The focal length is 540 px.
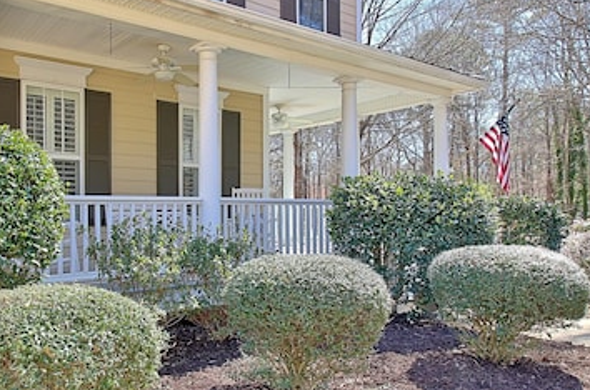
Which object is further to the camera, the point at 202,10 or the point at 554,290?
the point at 202,10

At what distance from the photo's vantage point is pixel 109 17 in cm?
561

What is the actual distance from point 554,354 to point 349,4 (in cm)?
734

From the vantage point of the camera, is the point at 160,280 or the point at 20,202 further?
the point at 160,280

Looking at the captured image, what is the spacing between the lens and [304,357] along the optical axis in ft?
11.8

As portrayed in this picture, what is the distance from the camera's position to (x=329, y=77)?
908 cm

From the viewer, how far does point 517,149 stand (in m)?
35.1

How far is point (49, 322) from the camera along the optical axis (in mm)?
2133

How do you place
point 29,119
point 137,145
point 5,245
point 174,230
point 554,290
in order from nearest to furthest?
1. point 5,245
2. point 554,290
3. point 174,230
4. point 29,119
5. point 137,145

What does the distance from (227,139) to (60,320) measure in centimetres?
793

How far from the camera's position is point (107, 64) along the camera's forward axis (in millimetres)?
7973

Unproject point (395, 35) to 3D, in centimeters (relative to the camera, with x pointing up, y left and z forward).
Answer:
(528, -322, 1898)

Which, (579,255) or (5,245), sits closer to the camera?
(5,245)

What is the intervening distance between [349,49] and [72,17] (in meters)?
3.97

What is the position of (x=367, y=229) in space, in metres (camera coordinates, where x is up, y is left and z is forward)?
(-0.39, -0.78, 6.35)

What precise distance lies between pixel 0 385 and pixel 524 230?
8336 mm

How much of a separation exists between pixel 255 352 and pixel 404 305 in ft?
12.3

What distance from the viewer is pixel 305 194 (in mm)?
25327

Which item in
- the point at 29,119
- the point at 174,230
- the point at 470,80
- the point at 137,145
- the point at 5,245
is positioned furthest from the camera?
the point at 470,80

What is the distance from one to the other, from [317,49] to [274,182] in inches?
908

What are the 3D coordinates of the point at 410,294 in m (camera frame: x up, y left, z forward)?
(-1.20, -1.35, 6.84)

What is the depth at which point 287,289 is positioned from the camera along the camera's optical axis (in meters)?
3.53

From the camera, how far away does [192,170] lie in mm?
9391
